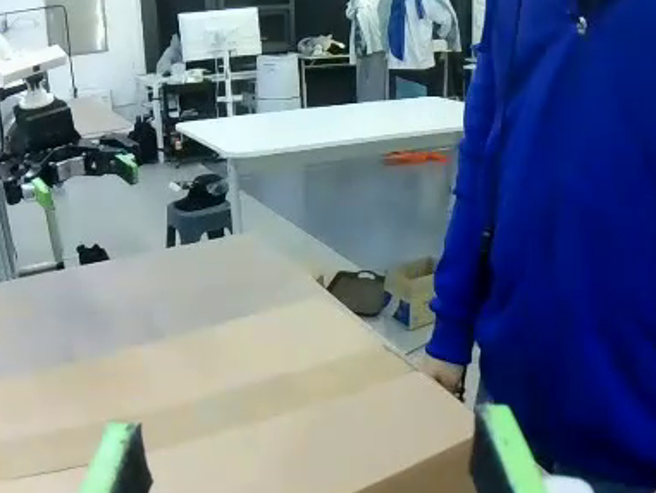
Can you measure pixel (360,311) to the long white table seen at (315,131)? About 81.8 centimetres apart.
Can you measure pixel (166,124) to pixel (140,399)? About 412.5 centimetres apart.
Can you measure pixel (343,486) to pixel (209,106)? About 452.6 centimetres apart.
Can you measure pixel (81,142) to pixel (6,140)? About 9.1 centimetres apart.
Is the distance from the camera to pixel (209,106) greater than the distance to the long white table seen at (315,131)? Yes.
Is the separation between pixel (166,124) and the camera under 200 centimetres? No.
